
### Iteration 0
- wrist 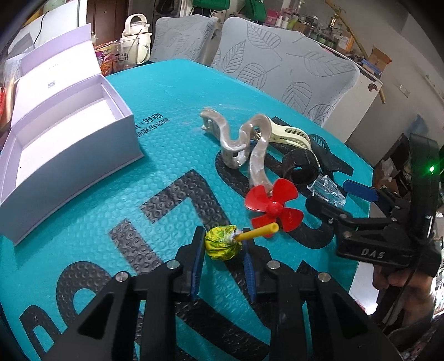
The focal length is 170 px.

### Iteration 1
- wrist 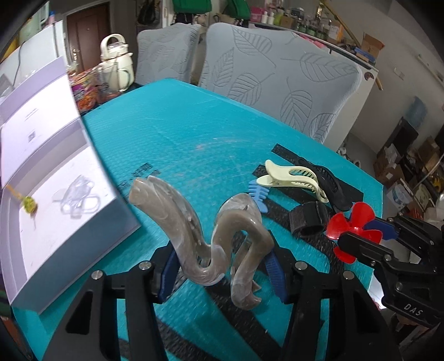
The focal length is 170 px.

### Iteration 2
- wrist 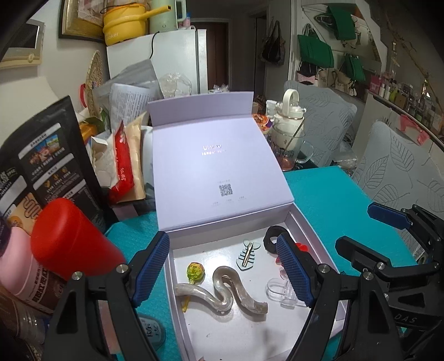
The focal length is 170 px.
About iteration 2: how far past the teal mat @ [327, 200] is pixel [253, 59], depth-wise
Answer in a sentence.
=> Relative to the camera, pixel [253, 59] is deeper than the teal mat @ [327, 200] by 197.4 cm.

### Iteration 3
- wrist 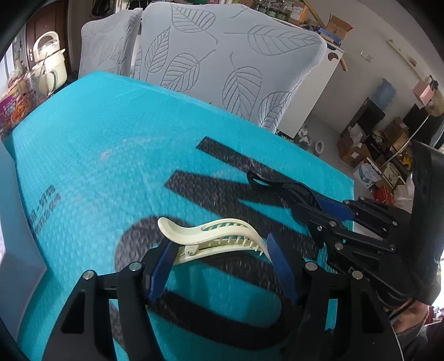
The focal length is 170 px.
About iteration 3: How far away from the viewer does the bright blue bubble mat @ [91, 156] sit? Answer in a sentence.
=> Relative to the camera, the bright blue bubble mat @ [91, 156] sits at a depth of 15.4 cm.
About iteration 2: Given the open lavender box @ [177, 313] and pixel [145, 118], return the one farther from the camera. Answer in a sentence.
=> Comparing how far the open lavender box @ [177, 313] and pixel [145, 118] are from the camera, the farther is pixel [145, 118].
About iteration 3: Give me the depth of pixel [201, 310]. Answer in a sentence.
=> From where the picture was taken, pixel [201, 310] is about 10.5 cm away.
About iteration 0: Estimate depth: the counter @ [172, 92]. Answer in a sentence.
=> In camera coordinates, the counter @ [172, 92] has a depth of 27.8 cm.
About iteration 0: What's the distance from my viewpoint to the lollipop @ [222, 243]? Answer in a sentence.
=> The range from the camera to the lollipop @ [222, 243] is 10.5 cm.
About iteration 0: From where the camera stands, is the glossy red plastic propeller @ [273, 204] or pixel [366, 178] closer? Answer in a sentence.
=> Between the glossy red plastic propeller @ [273, 204] and pixel [366, 178], the one that comes first in depth is the glossy red plastic propeller @ [273, 204].
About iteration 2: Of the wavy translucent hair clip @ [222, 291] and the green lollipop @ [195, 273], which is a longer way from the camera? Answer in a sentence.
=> Out of the wavy translucent hair clip @ [222, 291] and the green lollipop @ [195, 273], the one further from the camera is the green lollipop.
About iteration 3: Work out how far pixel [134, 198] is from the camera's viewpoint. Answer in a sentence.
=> Pixel [134, 198] sits 14.3 cm from the camera.
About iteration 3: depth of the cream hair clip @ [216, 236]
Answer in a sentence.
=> The z-distance from the camera to the cream hair clip @ [216, 236] is 10.7 cm.
